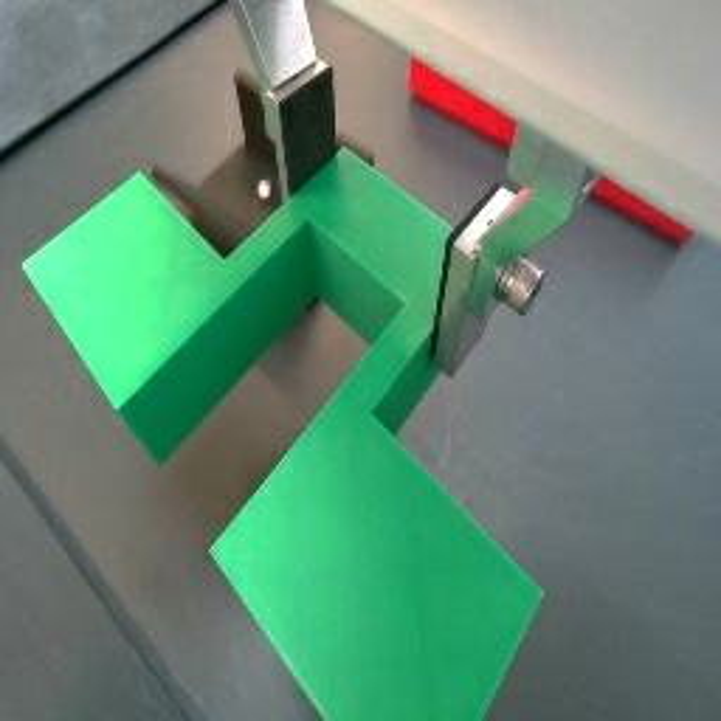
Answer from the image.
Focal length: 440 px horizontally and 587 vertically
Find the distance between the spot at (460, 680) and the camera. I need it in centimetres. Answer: 9.6
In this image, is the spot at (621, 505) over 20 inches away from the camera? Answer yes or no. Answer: No
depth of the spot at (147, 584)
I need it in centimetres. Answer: 21.9
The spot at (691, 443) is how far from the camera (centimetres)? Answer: 24.7
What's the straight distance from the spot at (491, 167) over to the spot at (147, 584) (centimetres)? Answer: 31.6
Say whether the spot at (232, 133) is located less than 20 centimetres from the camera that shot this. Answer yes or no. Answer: No
